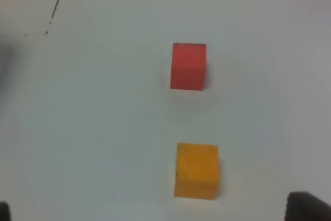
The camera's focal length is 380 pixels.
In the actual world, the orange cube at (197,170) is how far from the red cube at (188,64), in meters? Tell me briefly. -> 0.138 meters or so.
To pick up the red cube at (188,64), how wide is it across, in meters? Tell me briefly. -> It's about 0.040 meters across.
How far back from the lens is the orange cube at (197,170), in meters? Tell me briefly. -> 0.357 meters from the camera.
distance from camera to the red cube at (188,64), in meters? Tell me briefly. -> Looks like 0.439 meters.
